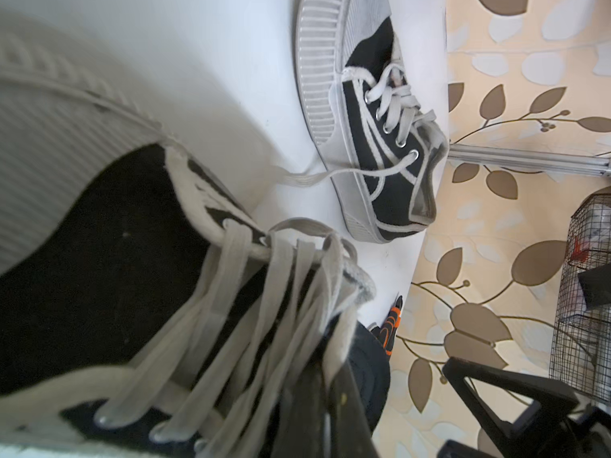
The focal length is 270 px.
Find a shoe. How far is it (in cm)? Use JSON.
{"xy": [372, 131], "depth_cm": 20.0}
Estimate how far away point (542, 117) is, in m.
0.622
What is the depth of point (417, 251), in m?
0.672
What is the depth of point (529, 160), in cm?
72.9
